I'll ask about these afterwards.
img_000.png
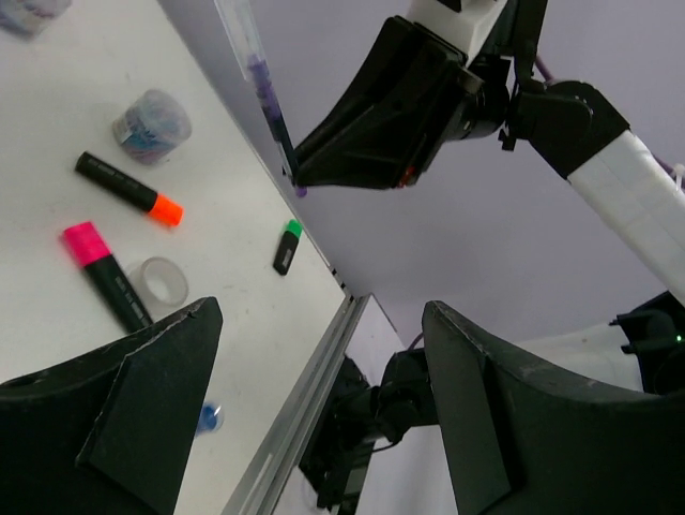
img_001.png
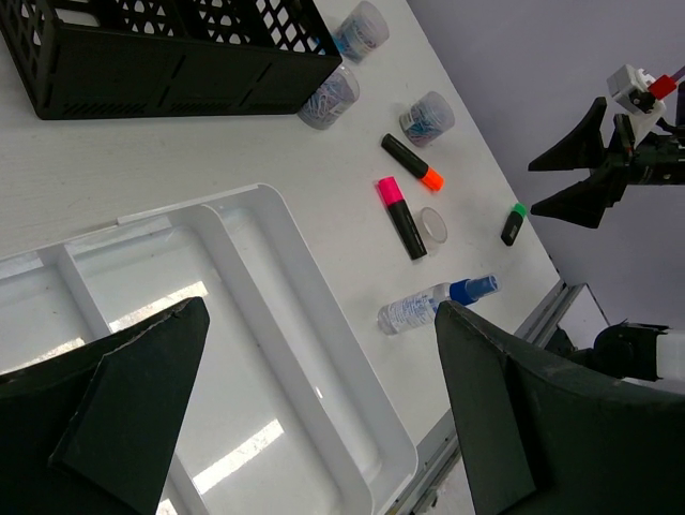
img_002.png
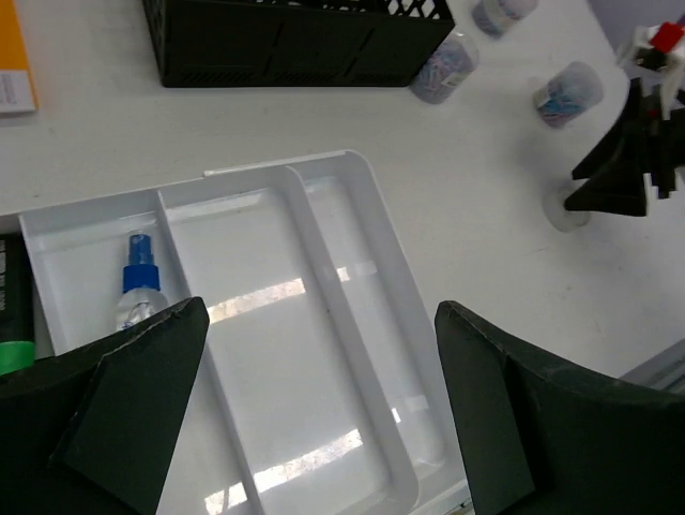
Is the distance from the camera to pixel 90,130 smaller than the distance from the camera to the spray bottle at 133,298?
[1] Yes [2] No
[2] No

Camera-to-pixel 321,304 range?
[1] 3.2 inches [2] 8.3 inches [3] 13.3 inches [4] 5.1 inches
[3] 13.3 inches

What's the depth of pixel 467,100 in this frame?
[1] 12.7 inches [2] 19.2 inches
[2] 19.2 inches

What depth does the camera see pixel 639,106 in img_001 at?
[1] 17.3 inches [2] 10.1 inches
[1] 17.3 inches

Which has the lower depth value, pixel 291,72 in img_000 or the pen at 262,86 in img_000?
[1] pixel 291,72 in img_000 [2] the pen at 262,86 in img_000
[2] the pen at 262,86 in img_000

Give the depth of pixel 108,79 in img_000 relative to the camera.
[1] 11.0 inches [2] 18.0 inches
[2] 18.0 inches

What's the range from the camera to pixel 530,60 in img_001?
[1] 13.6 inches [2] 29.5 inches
[2] 29.5 inches

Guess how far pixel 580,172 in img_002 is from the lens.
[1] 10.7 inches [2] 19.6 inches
[2] 19.6 inches

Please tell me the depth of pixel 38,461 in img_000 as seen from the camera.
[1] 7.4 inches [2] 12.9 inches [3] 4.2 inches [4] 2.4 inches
[4] 2.4 inches

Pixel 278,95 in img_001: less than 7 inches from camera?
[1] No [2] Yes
[1] No

